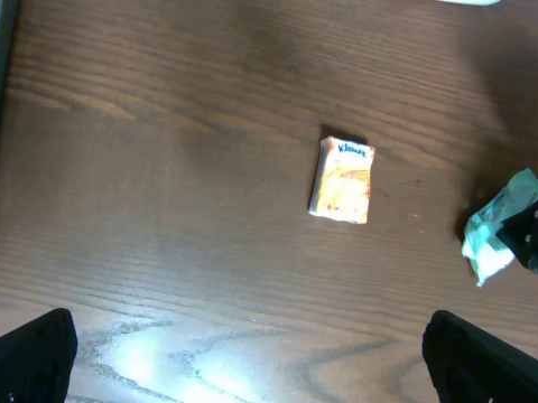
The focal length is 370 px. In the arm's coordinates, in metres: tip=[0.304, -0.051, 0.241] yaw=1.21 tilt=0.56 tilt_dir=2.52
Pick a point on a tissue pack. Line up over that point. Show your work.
Tissue pack: at (343, 180)
Going straight down, the gripper lands at: (205, 259)
Error right in the image ~ 0.123 m
Error up in the image ~ 0.074 m
Image right, in the arm's axes = (cos(yaw), sin(yaw)) = (cos(1.21), sin(1.21)) = (0.353, 0.936)
Image up, in the arm's axes = (-sin(yaw), cos(yaw)) = (-0.936, 0.353)
Move = error right * image right + error up * image up = 0.123 * (0.353, 0.936) + 0.074 * (-0.936, 0.353) = (-0.026, 0.141) m
Target = tip + move = (0.304, -0.051) + (-0.026, 0.141) = (0.278, 0.090) m
Distance to move = sqrt((-0.026)**2 + 0.141**2) = 0.143 m
Already lined up (within 0.02 m)? 0.143 >= 0.02, so no
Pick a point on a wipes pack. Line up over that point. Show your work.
Wipes pack: at (484, 234)
Going straight down, the gripper lands at: (205, 259)
Error right in the image ~ 0.271 m
Error up in the image ~ 0.026 m
Image right, in the arm's axes = (cos(yaw), sin(yaw)) = (cos(1.21), sin(1.21)) = (0.353, 0.936)
Image up, in the arm's axes = (-sin(yaw), cos(yaw)) = (-0.936, 0.353)
Move = error right * image right + error up * image up = 0.271 * (0.353, 0.936) + 0.026 * (-0.936, 0.353) = (0.071, 0.263) m
Target = tip + move = (0.304, -0.051) + (0.071, 0.263) = (0.375, 0.212) m
Distance to move = sqrt(0.071**2 + 0.263**2) = 0.272 m
Already lined up (within 0.02 m)? 0.272 >= 0.02, so no
